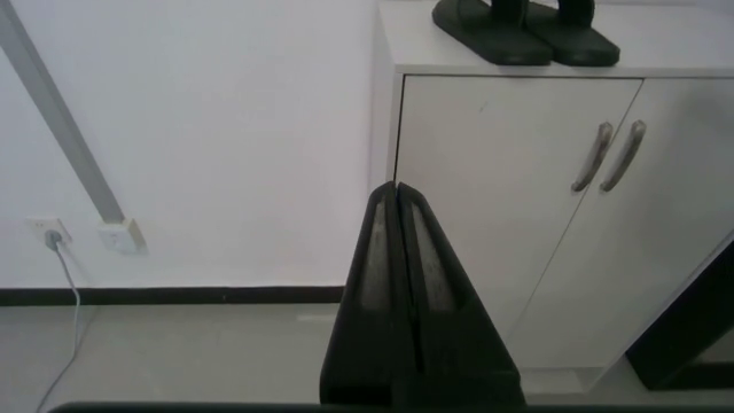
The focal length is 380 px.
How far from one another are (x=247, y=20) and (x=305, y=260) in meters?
0.490

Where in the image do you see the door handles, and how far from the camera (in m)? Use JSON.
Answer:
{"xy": [625, 160], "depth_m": 0.385}

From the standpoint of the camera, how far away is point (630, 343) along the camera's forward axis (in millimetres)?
655

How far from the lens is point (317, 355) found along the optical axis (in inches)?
32.41

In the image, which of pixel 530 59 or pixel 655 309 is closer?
pixel 530 59

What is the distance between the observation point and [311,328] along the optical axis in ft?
2.852

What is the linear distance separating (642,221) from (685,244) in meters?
0.098

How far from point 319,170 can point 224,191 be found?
0.614 feet

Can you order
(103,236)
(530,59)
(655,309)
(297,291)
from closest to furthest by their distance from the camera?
(530,59), (655,309), (103,236), (297,291)

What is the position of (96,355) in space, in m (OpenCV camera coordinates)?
(-0.581, 0.315, 0.806)

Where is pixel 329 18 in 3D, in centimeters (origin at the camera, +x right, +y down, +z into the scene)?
(-5.0, -27.7, 53.8)

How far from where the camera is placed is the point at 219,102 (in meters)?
0.601

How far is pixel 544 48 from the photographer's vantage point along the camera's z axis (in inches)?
12.66

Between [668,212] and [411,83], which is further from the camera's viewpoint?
[668,212]

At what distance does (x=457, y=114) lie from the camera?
1.154ft

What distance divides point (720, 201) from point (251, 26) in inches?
26.04

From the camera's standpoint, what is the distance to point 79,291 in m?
0.853

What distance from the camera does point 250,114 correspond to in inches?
24.19
